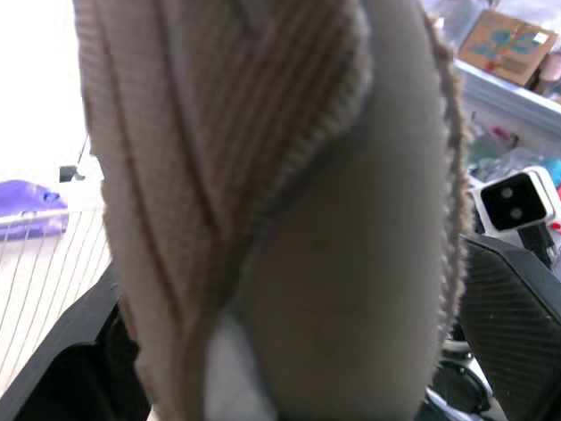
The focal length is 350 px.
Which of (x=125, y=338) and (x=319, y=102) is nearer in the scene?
(x=319, y=102)

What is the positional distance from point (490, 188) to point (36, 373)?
0.946ft

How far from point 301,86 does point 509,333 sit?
6.5 centimetres

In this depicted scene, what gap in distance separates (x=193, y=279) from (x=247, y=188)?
0.015m

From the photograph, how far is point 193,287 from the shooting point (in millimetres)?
48

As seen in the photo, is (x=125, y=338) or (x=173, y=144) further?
(x=125, y=338)

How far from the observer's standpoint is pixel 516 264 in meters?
0.070

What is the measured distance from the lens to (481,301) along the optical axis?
0.255ft

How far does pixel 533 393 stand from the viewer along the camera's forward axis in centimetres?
6.3

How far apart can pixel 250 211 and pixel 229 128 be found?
1.1cm

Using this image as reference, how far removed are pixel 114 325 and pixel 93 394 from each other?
0.039 ft

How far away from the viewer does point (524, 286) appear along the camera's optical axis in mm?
65

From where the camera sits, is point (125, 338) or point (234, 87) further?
point (125, 338)

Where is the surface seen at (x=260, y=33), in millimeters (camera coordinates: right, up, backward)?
(-2, 21, -41)

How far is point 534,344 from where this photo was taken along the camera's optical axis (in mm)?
63

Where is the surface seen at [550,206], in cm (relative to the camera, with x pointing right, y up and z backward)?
(18.3, 0.3, -23.4)

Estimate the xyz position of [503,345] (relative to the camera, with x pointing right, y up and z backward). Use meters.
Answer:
(0.046, -0.028, -0.071)

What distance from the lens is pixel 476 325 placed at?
0.262 feet

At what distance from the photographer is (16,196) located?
48.4 cm

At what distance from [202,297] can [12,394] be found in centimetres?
3.6

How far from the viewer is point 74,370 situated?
0.193ft
